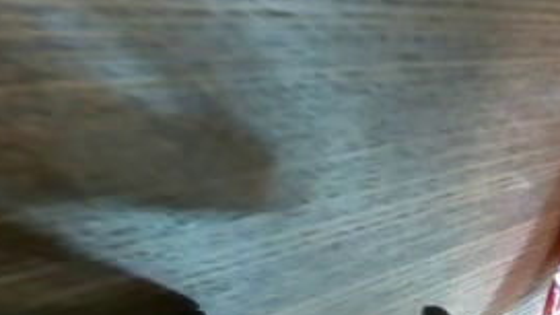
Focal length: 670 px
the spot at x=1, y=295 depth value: 2.9 in
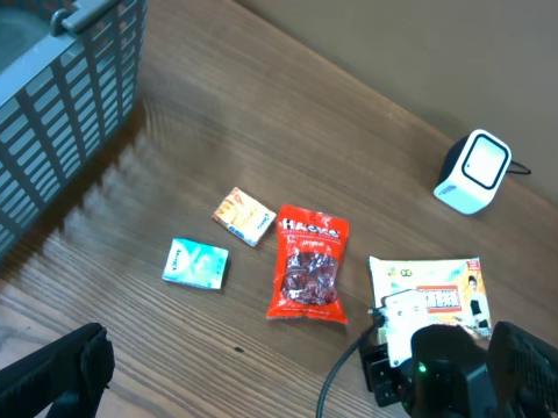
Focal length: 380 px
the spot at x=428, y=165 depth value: 26.8 in
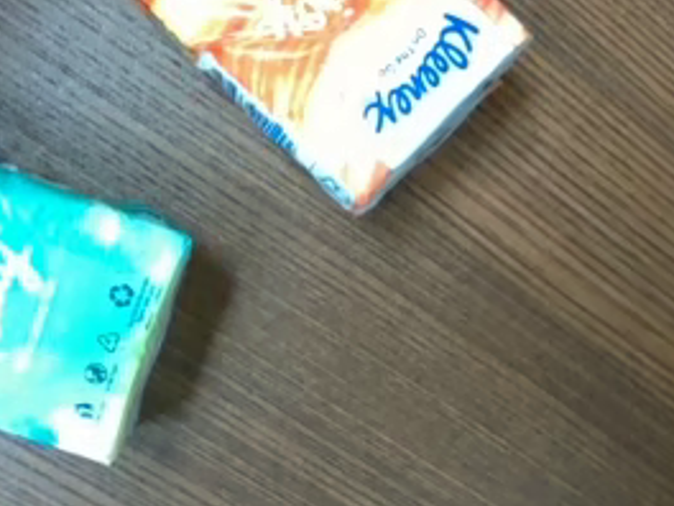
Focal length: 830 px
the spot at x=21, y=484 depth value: 8.1 in
